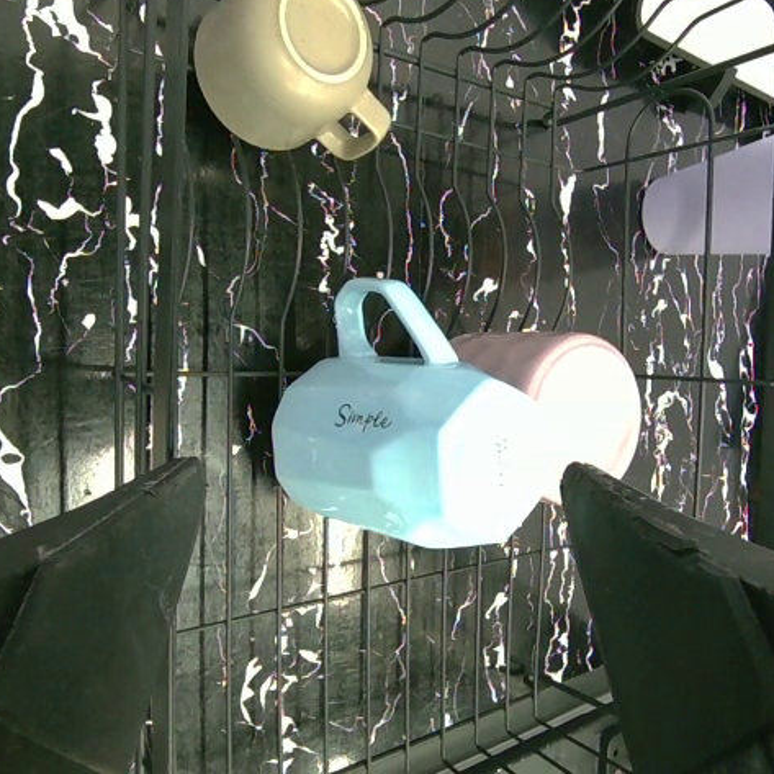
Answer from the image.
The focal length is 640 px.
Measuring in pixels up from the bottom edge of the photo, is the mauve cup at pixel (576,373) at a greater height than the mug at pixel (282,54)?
No
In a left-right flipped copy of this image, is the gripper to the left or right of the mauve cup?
Right
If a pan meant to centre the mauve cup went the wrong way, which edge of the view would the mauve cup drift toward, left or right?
Right
